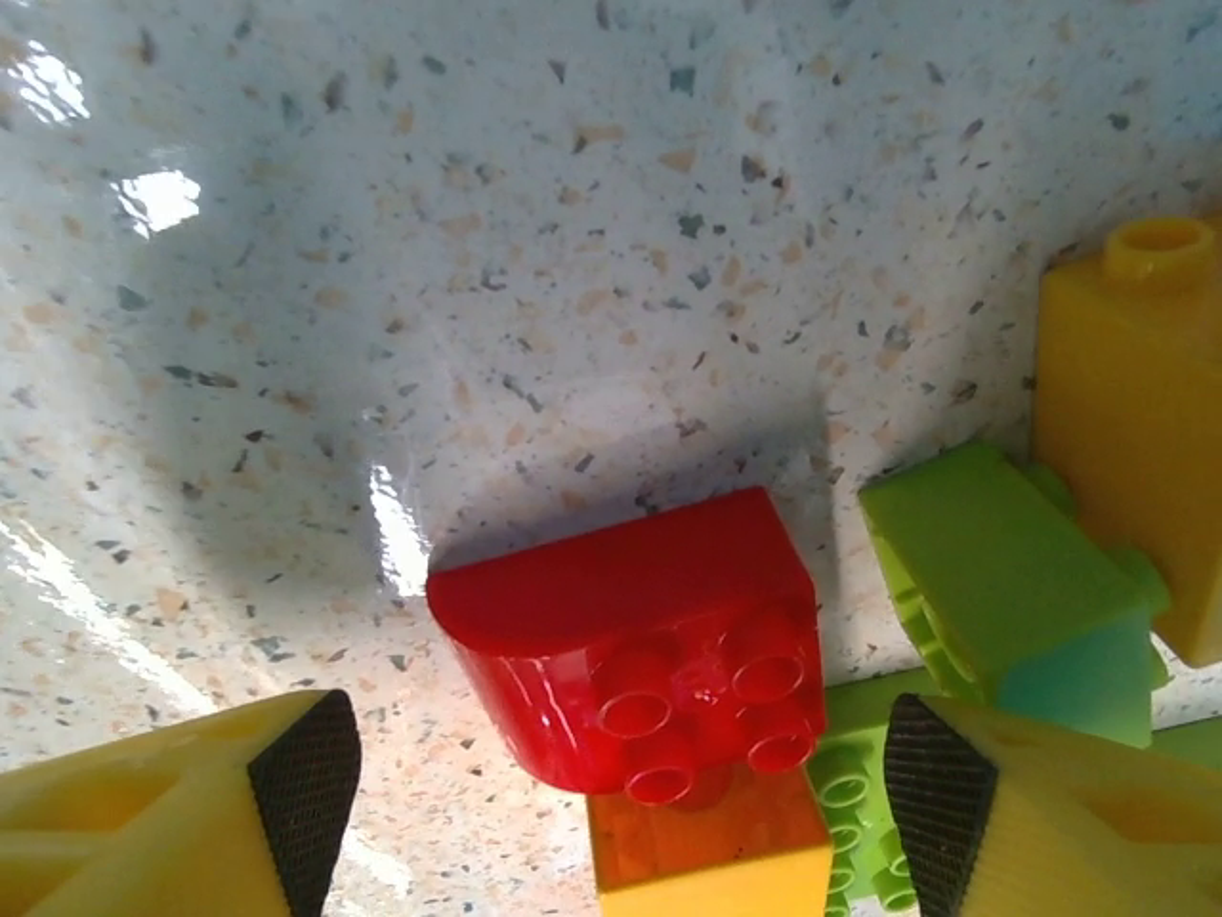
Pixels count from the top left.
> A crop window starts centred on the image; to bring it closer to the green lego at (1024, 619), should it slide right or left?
right
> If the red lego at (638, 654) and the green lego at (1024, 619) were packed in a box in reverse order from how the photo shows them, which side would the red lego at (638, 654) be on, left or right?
right
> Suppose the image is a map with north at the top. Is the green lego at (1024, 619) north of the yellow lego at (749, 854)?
yes
